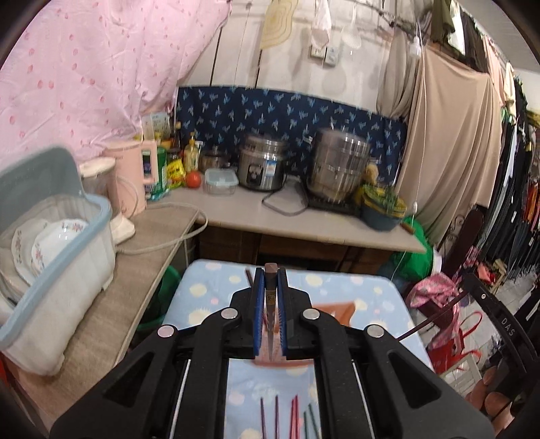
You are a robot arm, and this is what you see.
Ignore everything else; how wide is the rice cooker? Around 22.9cm, I'd say.
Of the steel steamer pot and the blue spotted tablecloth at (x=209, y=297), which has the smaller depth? It looks like the blue spotted tablecloth is nearer.
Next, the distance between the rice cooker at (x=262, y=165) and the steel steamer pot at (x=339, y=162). approx 35.4cm
